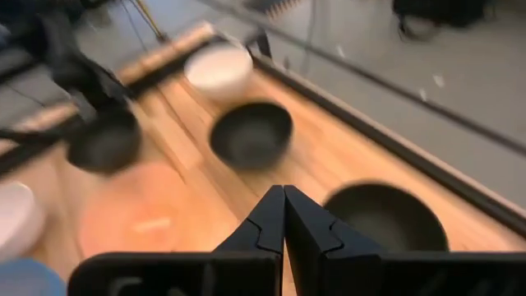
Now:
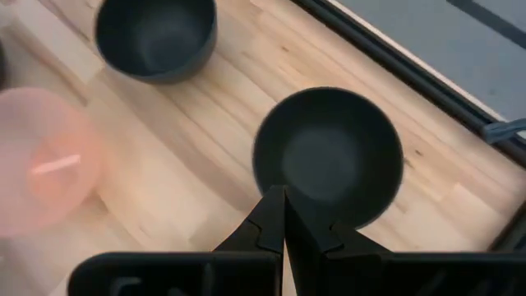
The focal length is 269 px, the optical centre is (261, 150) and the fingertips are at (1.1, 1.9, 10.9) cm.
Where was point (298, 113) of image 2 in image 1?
[351, 200]
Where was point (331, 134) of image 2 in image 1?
[380, 221]
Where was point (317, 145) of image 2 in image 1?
[368, 230]
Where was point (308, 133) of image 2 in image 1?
[361, 218]
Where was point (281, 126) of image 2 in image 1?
[337, 208]
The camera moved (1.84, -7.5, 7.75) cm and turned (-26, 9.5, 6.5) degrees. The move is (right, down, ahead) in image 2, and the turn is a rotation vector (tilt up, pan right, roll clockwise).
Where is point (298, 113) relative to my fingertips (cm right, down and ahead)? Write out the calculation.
Match in image 1: (351, 200)
Lens distortion: small
Corrected for the turn = (351, 200) rotated by (26, -9.5, -6.5) degrees = (303, 68)
Shift in y = 68 - 113 = -45 px
Pixels from centre = 68 - 150 = -82 px
Depth = (focal length · move down - pixels from centre · move ahead) / shift = (269 · (-7.5) - (-82) · 7.75) / (-45) = (-2017.5 - (-635.5)) / (-45) = -1382 / (-45) = 30.7 cm
Right of the camera = (x - centre x) · depth / focal length = (298 - 261) · 30.7 / 269 = 4.2 cm
Down from the camera = (y - centre y) · depth / focal length = (113 - 150) · 30.7 / 269 = -4.2 cm
From the fingertips = (right, down, depth) - fingertips = (4.2, -4.2, 30.7) - (1.1, 1.9, 10.9) = (3.1, -6.1, 19.8) cm
Would closing now pinch that exact spot? no
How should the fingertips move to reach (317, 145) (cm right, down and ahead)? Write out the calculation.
Match in image 1: (368, 230)
Lens distortion: small
Corrected for the turn = (368, 230) rotated by (26, -9.5, -6.5) degrees = (318, 95)
Shift in y = 95 - 145 = -50 px
Pixels from centre = 95 - 150 = -55 px
Depth = (focal length · move down - pixels from centre · move ahead) / shift = (269 · (-7.5) - (-55) · 7.75) / (-50) = (-2017.5 - (-426.25)) / (-50) = -1591.25 / (-50) = 31.8 cm
Right of the camera = (x - centre x) · depth / focal length = (317 - 261) · 31.8 / 269 = 6.6 cm
Down from the camera = (y - centre y) · depth / focal length = (145 - 150) · 31.8 / 269 = -0.6 cm
From the fingertips = (right, down, depth) - fingertips = (6.6, -0.6, 31.8) - (1.1, 1.9, 10.9) = (5.5, -2.5, 20.9) cm
Would closing now pinch that exact spot? no
